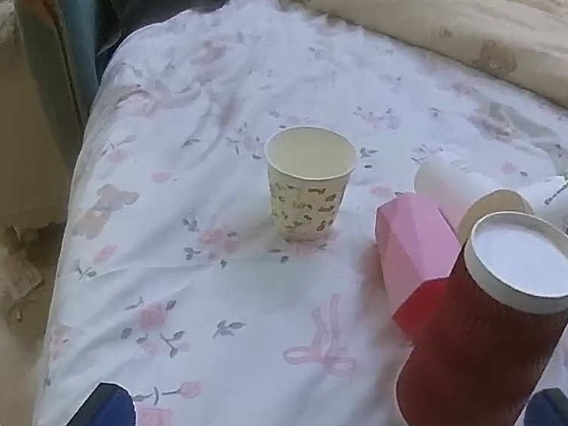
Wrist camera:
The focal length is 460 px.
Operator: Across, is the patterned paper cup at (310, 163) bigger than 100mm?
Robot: no
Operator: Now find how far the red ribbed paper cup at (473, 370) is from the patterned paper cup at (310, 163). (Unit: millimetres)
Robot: Around 195mm, point to point.
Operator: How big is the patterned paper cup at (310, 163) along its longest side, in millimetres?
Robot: Looks like 87mm.
